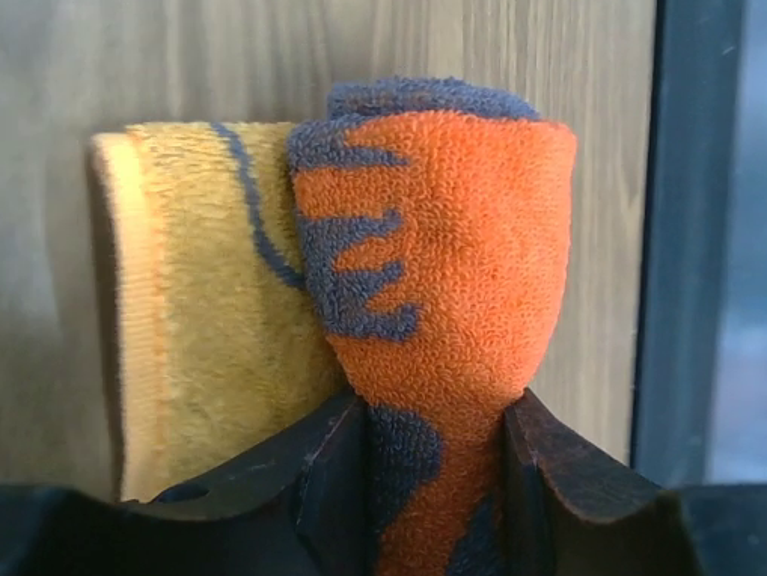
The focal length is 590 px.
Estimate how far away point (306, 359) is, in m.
0.123
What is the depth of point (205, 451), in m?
0.114
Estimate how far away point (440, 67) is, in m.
0.163
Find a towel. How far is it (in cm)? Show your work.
Location: (226, 353)
Endpoints: (118, 314), (308, 298)
Apparent span = sqrt((308 - 118)^2 + (314 - 298)^2) = 191 px
Actual span: about 3.5 cm
Distance = focal length * actual span / apparent span = 590 * 3.5 / 191 = 10.8 cm
